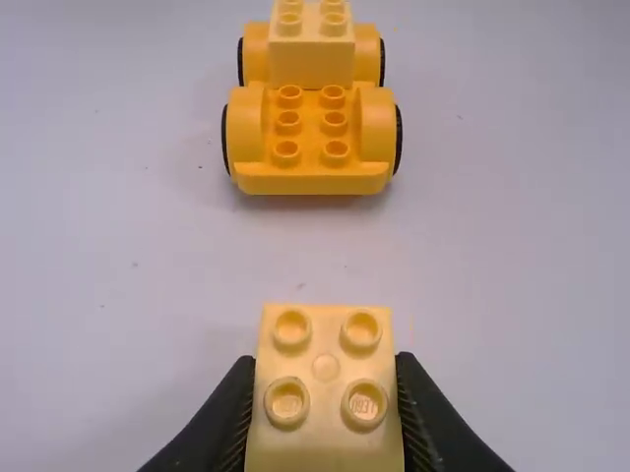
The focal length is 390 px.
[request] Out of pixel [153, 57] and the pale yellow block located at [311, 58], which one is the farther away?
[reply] Pixel [153, 57].
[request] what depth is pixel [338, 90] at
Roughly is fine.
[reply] ~15 cm.
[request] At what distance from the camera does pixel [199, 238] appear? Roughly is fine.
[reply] ~13 cm.
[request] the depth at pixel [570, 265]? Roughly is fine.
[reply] ~13 cm.
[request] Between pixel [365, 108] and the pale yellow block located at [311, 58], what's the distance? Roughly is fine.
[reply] ~3 cm.
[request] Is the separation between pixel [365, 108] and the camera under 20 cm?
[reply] Yes.
